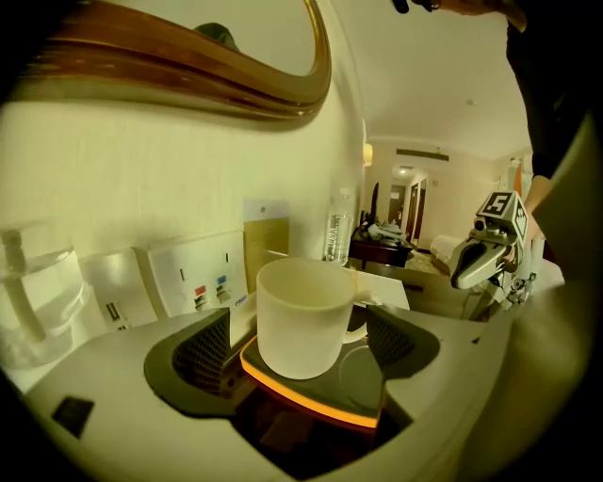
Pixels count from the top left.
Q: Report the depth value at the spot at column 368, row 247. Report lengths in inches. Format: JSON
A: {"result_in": 43.1}
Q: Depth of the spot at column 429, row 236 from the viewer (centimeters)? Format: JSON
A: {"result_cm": 330.6}
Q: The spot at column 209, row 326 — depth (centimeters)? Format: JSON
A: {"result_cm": 7.1}
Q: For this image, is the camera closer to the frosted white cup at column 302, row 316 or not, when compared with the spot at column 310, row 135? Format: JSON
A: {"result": true}
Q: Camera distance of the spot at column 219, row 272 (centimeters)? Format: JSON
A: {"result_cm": 12.1}
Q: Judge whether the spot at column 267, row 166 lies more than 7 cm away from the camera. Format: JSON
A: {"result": true}
